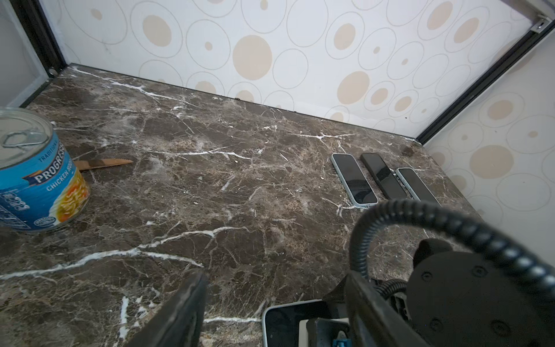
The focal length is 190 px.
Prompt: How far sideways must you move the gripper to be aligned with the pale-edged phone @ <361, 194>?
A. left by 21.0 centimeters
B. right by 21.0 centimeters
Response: B.

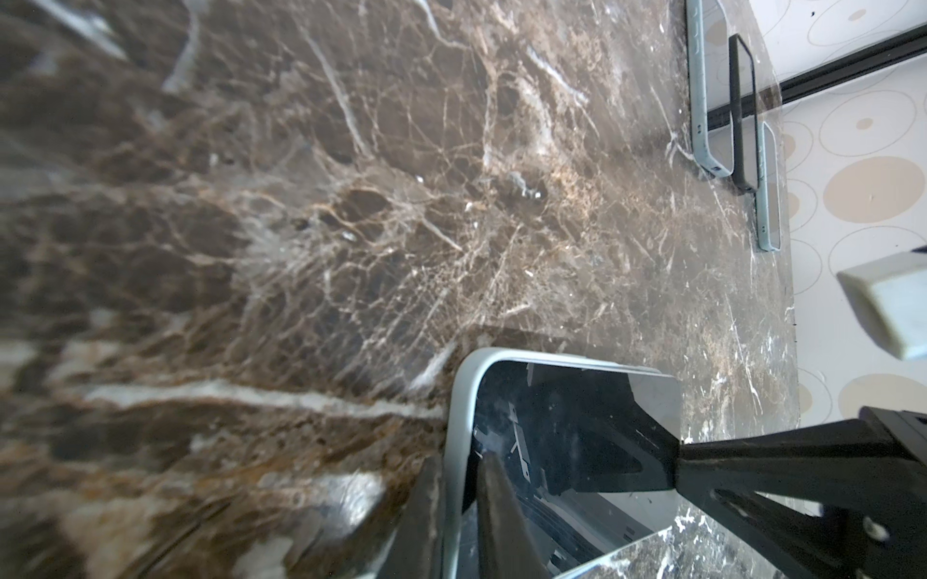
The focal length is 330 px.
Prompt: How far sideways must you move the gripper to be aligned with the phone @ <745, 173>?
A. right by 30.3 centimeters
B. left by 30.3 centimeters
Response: A.

